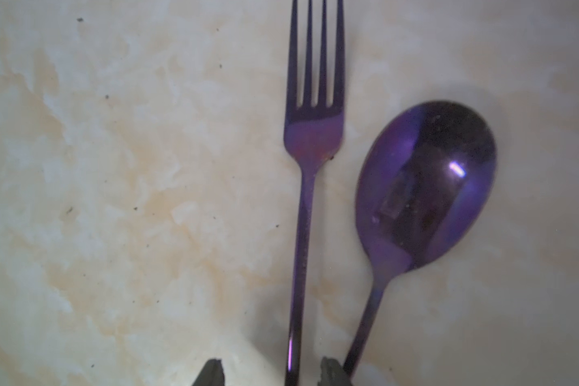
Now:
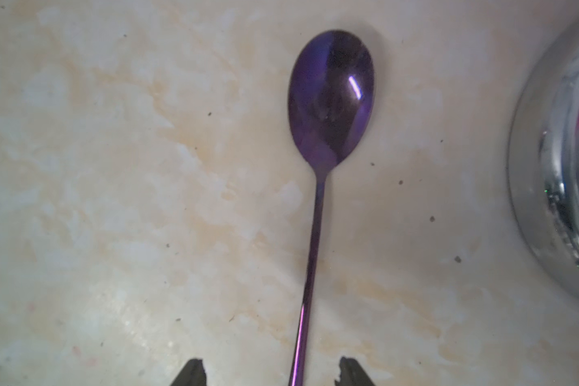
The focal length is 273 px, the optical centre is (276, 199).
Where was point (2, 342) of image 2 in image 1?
out of view
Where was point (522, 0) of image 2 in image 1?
out of view
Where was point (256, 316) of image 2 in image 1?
out of view
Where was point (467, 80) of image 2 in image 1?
out of view
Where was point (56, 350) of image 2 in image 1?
out of view
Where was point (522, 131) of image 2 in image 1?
out of view
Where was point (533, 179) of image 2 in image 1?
out of view
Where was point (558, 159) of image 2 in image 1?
out of view
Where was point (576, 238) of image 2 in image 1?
out of view
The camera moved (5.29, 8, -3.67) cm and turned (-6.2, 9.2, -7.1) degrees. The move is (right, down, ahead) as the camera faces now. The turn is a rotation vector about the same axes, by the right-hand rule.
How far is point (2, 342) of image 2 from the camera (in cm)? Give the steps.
Match in image 1: out of view, so can't triangulate
Estimated depth ≈ 15.2 cm
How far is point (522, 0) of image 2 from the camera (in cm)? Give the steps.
Match in image 1: out of view, so can't triangulate
Estimated depth ≈ 13.1 cm
